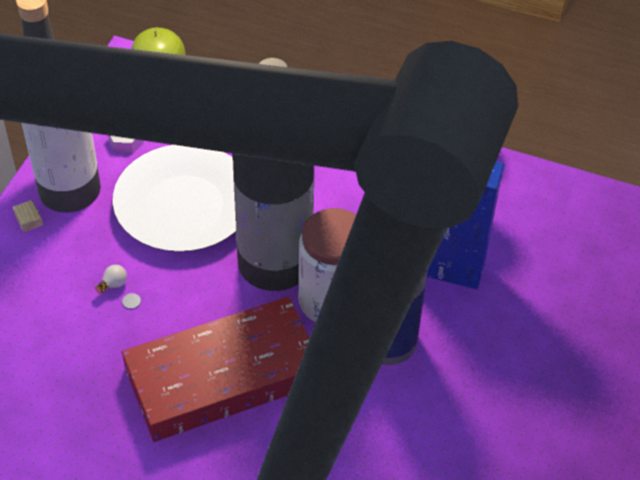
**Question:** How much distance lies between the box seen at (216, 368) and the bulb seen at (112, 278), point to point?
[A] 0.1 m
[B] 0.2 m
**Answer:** [B]

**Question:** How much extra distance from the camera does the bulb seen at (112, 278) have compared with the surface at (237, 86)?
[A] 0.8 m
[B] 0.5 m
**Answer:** [A]

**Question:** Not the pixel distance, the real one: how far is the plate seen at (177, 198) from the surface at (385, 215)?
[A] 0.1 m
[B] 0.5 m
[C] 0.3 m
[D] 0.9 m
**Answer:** [D]

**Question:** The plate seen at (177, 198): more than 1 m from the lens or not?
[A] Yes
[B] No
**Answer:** [A]

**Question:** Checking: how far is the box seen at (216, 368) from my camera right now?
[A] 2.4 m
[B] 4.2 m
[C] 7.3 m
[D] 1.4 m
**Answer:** [D]

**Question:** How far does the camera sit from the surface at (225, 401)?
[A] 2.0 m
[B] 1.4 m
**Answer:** [B]

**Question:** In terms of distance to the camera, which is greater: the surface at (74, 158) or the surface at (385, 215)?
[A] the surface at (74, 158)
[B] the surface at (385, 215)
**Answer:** [A]

